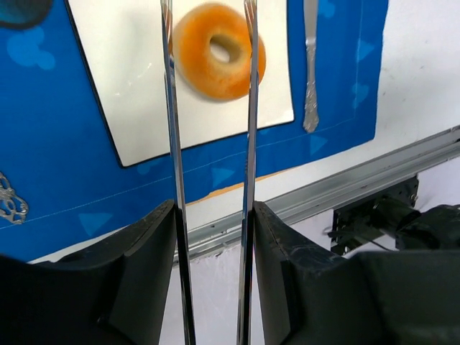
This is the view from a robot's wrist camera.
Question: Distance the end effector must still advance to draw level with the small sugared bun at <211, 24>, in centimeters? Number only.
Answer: 18.2

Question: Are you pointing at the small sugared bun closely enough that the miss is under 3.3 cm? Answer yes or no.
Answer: Yes

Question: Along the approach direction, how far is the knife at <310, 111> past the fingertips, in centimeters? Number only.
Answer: 22.6

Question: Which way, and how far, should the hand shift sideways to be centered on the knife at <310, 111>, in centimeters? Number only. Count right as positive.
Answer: +12.0

